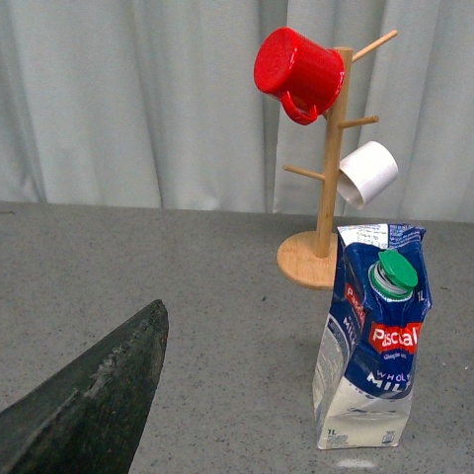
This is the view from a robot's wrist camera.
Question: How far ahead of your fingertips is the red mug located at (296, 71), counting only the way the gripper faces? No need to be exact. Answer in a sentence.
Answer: Projected onto the approach axis, the distance from the fingertips to the red mug located at (296, 71) comes to 13in.

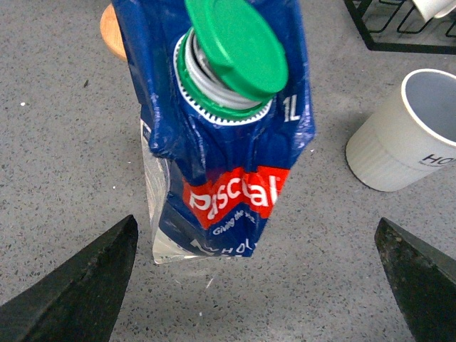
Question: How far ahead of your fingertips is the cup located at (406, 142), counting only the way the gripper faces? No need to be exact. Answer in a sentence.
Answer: Projected onto the approach axis, the distance from the fingertips to the cup located at (406, 142) comes to 5in.

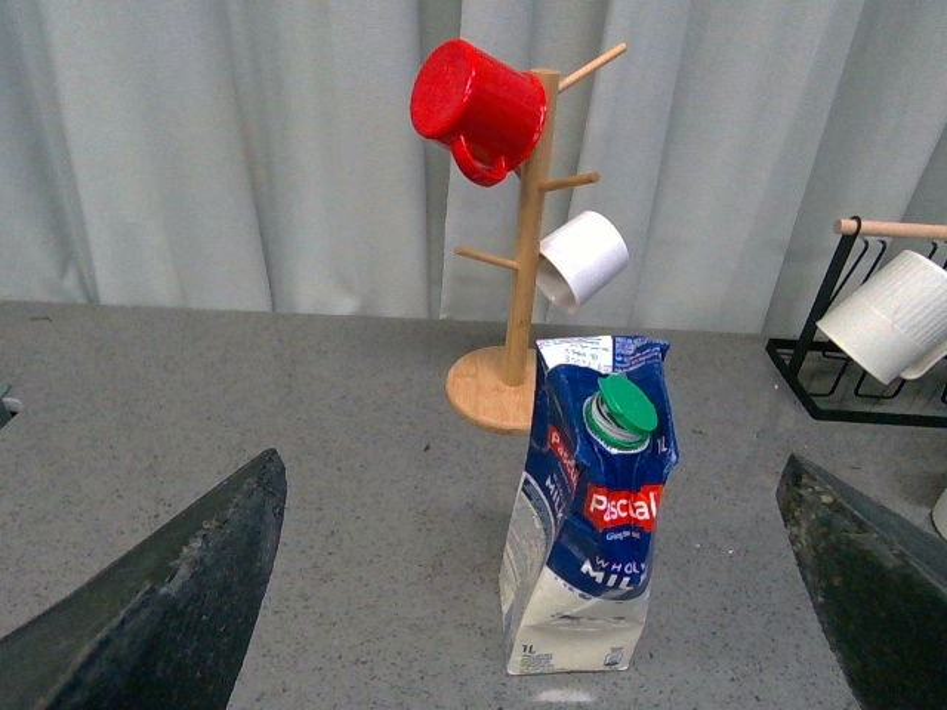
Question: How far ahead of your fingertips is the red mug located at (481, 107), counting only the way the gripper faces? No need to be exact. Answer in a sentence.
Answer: Projected onto the approach axis, the distance from the fingertips to the red mug located at (481, 107) comes to 13in.

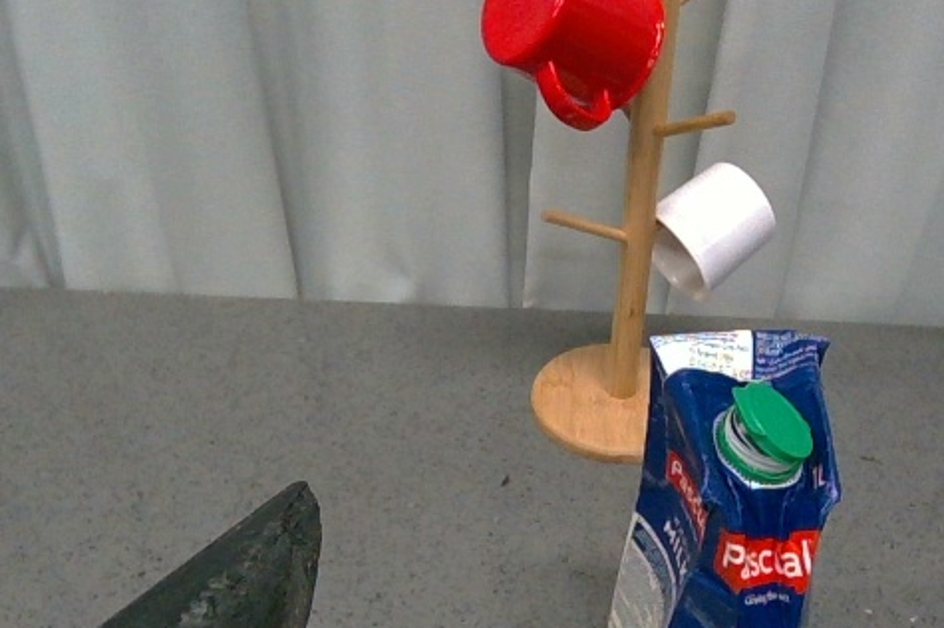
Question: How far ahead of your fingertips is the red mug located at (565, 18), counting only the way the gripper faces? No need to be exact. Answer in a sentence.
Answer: Projected onto the approach axis, the distance from the fingertips to the red mug located at (565, 18) comes to 13in.

